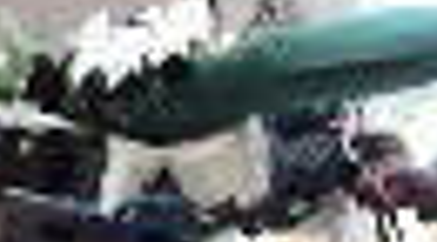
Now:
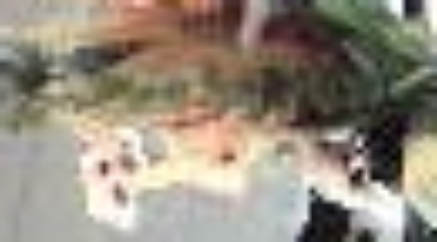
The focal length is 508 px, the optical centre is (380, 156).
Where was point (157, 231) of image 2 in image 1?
hidden
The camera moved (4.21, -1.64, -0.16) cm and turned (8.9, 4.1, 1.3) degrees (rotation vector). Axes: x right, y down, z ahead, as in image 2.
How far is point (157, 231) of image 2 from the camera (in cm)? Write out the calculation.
Same point in image 1: hidden, so can't triangulate
Depth ≈ 253.9 cm
